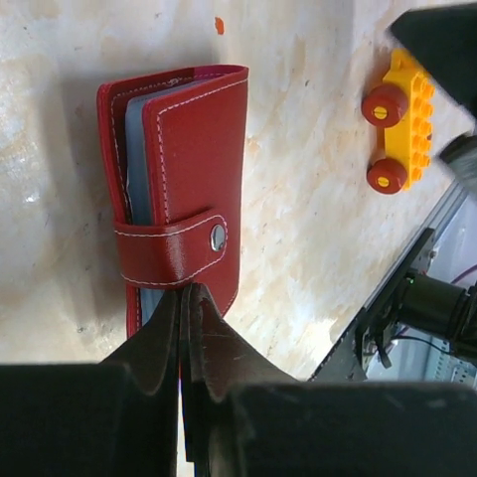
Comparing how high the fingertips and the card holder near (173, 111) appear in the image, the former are lower.
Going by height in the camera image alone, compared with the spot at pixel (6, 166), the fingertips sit lower.
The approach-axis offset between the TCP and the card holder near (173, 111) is 3 centimetres.
